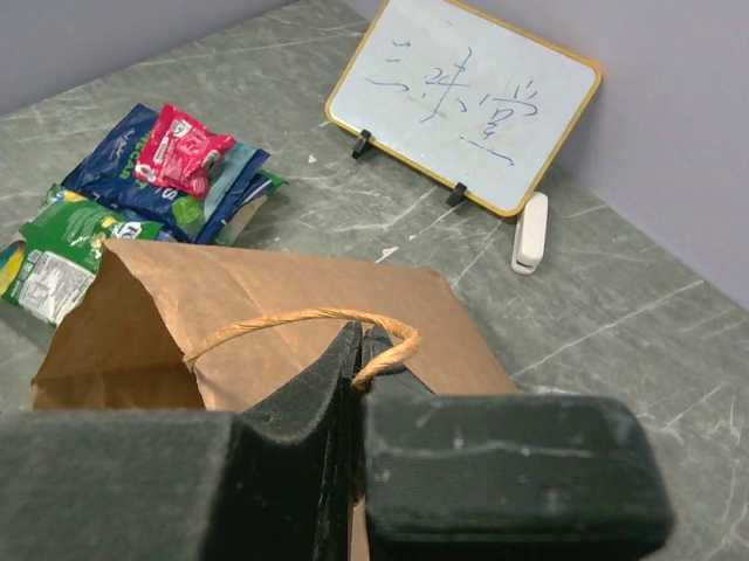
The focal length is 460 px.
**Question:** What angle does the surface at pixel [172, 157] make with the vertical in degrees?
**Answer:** 47

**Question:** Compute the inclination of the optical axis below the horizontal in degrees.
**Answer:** 61

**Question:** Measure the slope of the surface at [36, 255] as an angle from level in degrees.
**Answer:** 15

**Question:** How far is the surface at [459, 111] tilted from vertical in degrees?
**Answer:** 58

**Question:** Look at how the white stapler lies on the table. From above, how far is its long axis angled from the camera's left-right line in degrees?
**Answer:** 77

